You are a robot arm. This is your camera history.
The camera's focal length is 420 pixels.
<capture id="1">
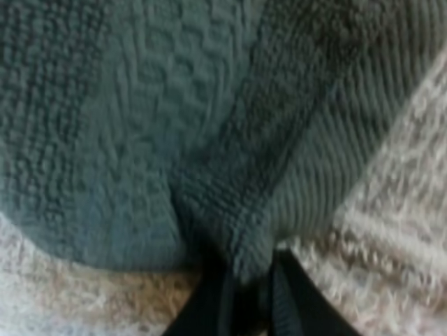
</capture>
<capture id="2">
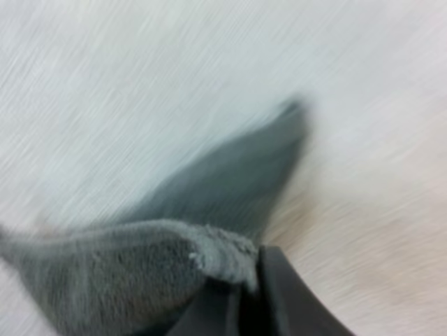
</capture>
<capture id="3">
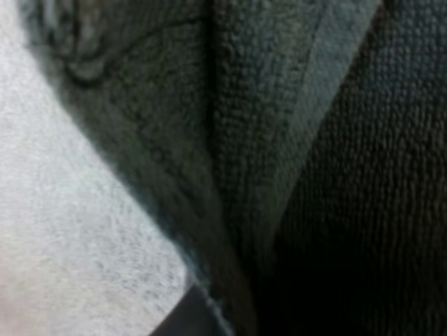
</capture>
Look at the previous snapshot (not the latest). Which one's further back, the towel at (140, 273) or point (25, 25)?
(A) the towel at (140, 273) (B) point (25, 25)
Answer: (B)
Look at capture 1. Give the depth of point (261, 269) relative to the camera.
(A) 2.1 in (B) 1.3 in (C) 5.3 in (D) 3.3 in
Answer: (C)
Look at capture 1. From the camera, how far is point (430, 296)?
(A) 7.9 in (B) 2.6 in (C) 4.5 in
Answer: (C)
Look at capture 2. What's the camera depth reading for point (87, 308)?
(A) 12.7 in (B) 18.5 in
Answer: (A)
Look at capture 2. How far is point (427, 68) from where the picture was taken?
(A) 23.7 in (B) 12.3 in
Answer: (B)
